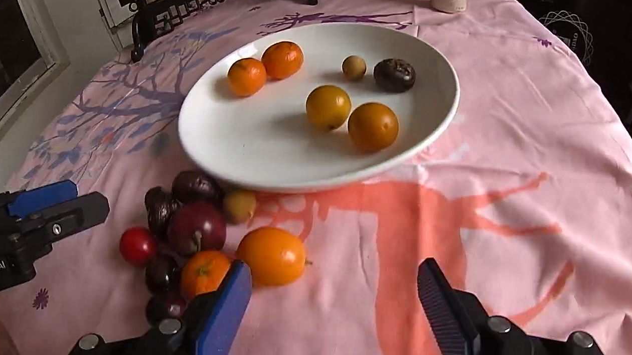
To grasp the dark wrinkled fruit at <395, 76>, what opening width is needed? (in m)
0.038m
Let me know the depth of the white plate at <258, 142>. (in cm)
25.5cm
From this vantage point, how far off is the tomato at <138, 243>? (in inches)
7.2in
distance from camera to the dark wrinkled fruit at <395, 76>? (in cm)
26.6cm
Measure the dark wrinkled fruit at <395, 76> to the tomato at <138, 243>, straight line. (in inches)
9.9in
